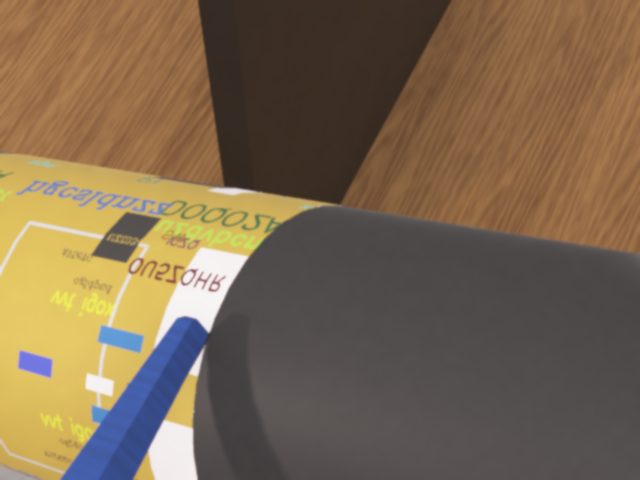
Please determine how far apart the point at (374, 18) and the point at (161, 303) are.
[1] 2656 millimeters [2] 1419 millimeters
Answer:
2
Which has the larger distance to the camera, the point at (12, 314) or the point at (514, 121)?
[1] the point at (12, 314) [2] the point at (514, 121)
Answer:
2
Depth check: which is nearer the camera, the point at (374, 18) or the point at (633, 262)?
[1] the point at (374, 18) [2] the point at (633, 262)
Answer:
2
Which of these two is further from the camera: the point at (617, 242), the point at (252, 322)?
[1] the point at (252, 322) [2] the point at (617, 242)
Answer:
2
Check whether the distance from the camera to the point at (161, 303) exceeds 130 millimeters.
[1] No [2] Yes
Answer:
2
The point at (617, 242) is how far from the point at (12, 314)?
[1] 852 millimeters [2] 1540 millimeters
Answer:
2
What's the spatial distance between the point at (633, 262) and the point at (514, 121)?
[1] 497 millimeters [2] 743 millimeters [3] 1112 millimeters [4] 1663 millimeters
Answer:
4
